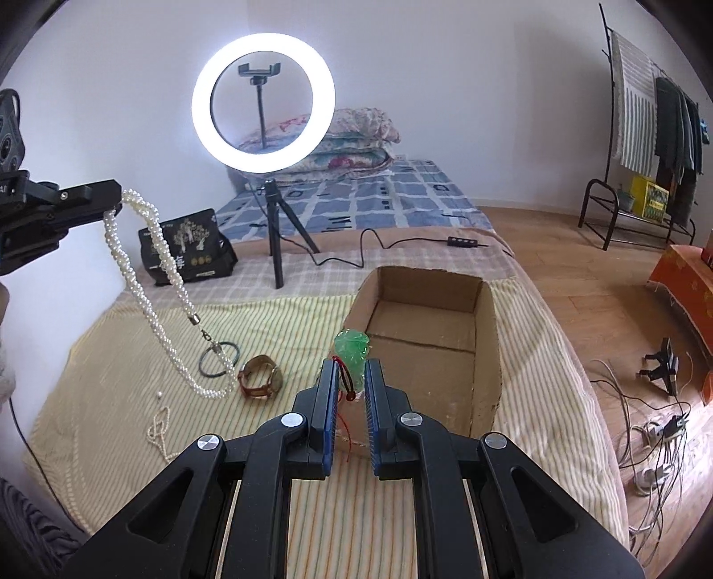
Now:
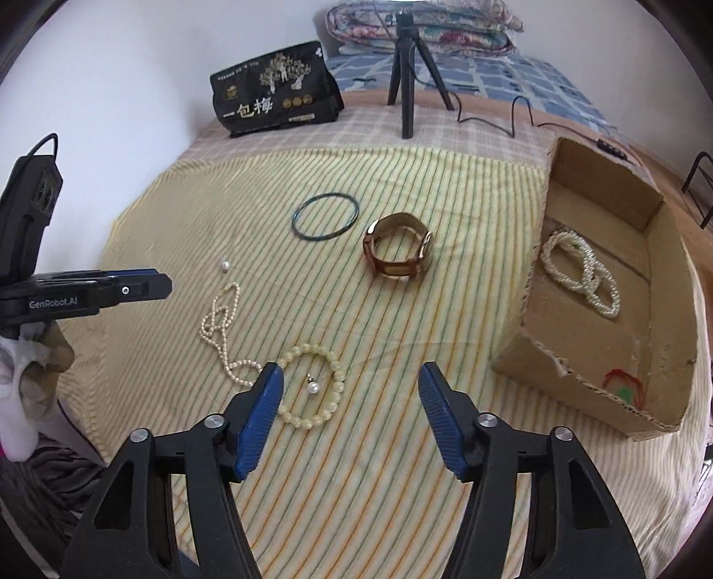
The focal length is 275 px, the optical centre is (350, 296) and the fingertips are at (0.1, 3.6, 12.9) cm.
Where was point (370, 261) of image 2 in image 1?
[242, 389]
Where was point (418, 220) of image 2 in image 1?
[271, 358]
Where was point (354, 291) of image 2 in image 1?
[235, 408]
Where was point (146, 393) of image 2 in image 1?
[114, 477]
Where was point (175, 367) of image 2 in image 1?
[133, 459]
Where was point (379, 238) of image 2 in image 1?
[250, 373]
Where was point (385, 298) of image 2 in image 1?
[253, 411]
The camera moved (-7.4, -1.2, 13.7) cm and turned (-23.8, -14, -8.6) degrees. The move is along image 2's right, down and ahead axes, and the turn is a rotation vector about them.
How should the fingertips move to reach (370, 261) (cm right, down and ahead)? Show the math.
In image 1: (242, 389)
Lens distortion: too large to triangulate
Depth by eye ≈ 21.0 cm
Right of the camera = (x − centre x) × depth ÷ focal length = (370 − 350) × 21.0 ÷ 275 = 1.5 cm
Down from the camera = (y − centre y) × depth ÷ focal length = (261 − 296) × 21.0 ÷ 275 = -2.7 cm
From the fingertips = (right, down, depth) − fingertips = (1.5, -2.7, 21.0) − (0.1, 3.6, 12.9) = (1.4, -6.3, 8.1) cm
Is that point where the fingertips would close? no
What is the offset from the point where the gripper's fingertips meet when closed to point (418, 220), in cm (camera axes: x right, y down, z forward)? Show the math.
In image 1: (271, 358)
Lens distortion: too large to triangulate
Depth by eye ≈ 21.9 cm
Right of the camera ≈ 5.6 cm
Down from the camera ≈ -6.3 cm
From the fingertips = (right, down, depth) − fingertips = (5.6, -6.3, 21.9) − (0.1, 3.6, 12.9) = (5.5, -9.9, 9.0) cm
Is that point where the fingertips would close? no
